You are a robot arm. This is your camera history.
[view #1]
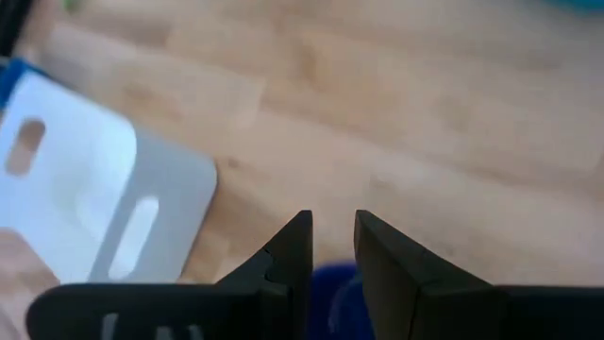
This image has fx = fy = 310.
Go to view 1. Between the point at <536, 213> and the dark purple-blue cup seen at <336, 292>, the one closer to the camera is the point at <536, 213>.
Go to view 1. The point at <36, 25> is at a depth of 0.485 m.
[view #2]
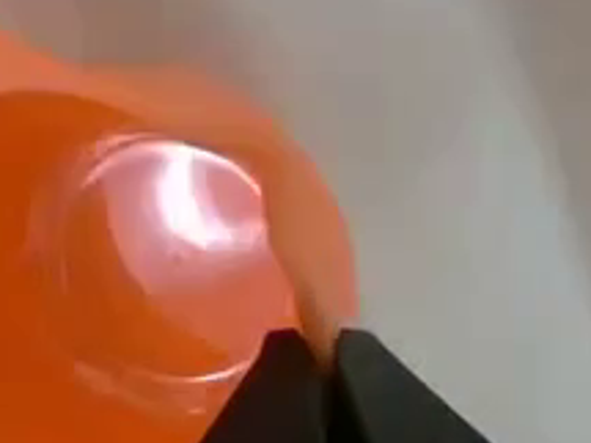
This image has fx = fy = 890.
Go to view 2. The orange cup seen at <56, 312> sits 0.157 m from the camera.
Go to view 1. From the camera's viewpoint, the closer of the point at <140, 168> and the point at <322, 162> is the point at <140, 168>.
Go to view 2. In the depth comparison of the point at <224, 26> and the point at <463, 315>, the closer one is the point at <224, 26>.
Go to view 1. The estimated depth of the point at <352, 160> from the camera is 0.204 m.
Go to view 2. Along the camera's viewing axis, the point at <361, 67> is 0.164 m out.
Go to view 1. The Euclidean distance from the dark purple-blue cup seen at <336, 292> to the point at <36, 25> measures 0.621 m.
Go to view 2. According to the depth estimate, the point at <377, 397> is 0.085 m from the camera.
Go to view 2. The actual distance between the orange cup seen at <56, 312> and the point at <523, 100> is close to 0.095 m.
